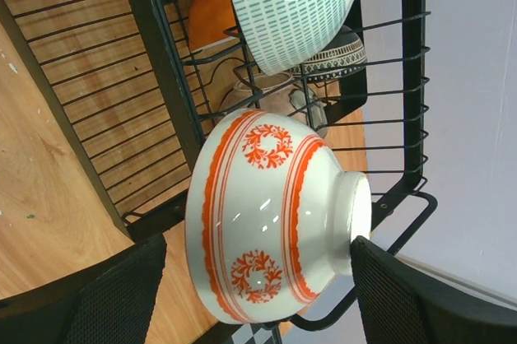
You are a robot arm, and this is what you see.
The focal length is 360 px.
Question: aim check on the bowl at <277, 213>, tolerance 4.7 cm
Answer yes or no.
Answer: yes

